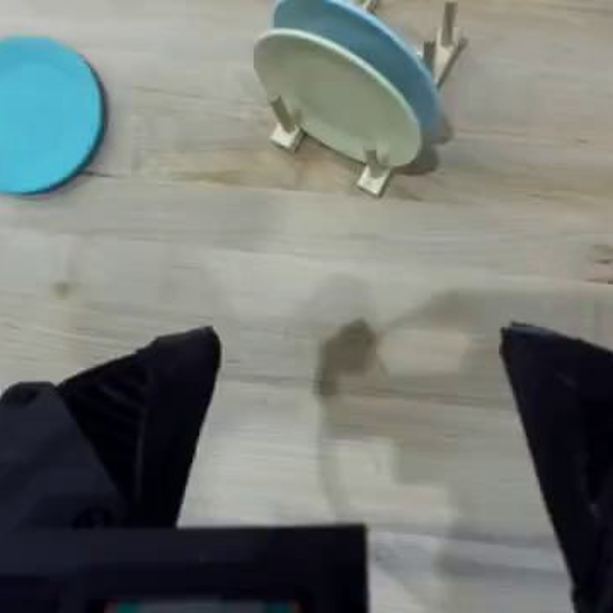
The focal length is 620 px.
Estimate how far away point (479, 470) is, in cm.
41.8
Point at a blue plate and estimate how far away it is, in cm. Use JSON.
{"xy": [26, 96], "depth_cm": 44.8}
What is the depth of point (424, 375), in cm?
42.4
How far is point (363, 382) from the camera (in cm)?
42.6
